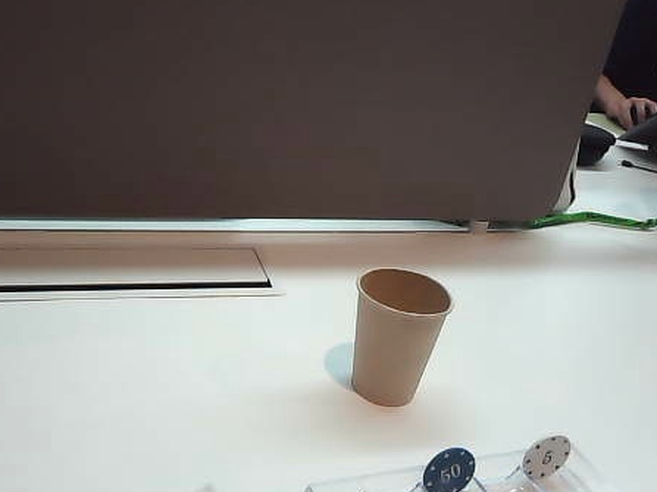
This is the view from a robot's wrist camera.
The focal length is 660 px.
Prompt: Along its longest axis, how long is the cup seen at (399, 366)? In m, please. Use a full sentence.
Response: Physically, the cup seen at (399, 366) is about 0.107 m in length.

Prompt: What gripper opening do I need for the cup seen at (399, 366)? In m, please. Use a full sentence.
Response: To grasp the cup seen at (399, 366), the gripper must open about 0.059 m.

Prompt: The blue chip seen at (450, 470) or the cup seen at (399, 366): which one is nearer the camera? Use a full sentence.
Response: Looking at the blue chip seen at (450, 470) and the cup seen at (399, 366), the camera sits closer to the blue chip.

